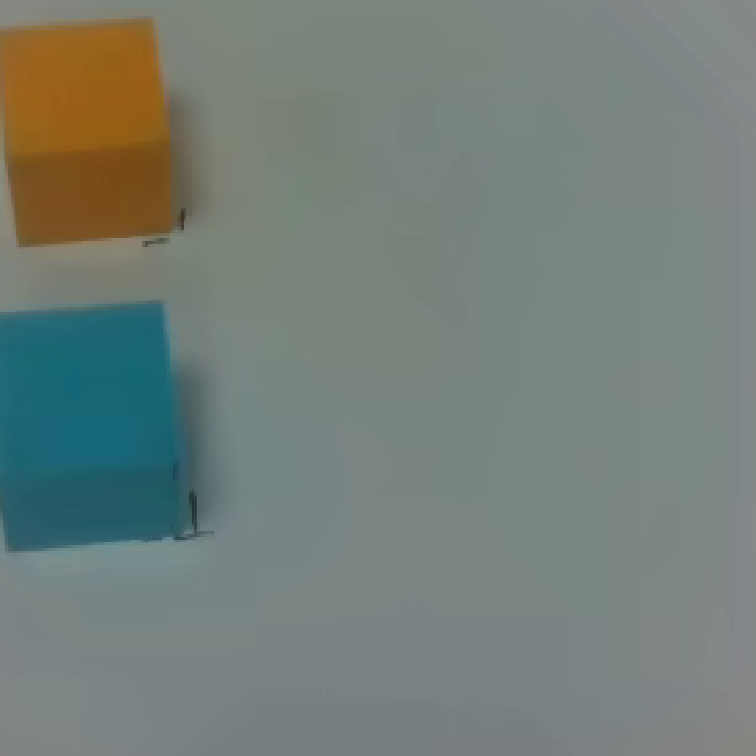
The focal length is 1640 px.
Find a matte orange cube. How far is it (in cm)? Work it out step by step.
Position in the image: (83, 91)
Opposite edges: (76, 26), (96, 238)
Size in the image = √((96 − 76)² + (238 − 26)²) = 213 px
Physical size ≈ 5.4 cm
Depth = focal length × physical size / size in the image = 1640 × 5.4 / 213 = 41.6 cm
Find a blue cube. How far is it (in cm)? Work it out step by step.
Position in the image: (83, 406)
Opposite edges: (75, 311), (93, 540)
Size in the image = √((93 − 75)² + (540 − 311)²) = 230 px
Physical size ≈ 5.2 cm
Depth = focal length × physical size / size in the image = 1640 × 5.2 / 230 = 37.1 cm
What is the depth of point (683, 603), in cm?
37.5
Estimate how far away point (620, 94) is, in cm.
46.1
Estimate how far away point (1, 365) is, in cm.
36.1
